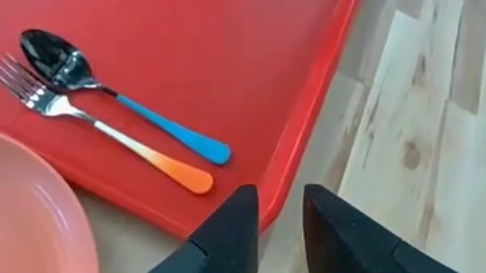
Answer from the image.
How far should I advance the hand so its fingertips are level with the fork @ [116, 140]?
The remaining forward travel before the fingers are even with the fork @ [116, 140] is 25.1 cm.
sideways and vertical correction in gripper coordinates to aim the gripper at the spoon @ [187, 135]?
The sideways and vertical offset from the gripper's axis to the spoon @ [187, 135] is 6.4 cm to the left and 8.2 cm down.
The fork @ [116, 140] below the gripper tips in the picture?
No.
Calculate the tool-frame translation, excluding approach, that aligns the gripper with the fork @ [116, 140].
The sideways and vertical offset from the gripper's axis to the fork @ [116, 140] is 12.2 cm to the left and 8.0 cm down.
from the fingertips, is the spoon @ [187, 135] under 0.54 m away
yes
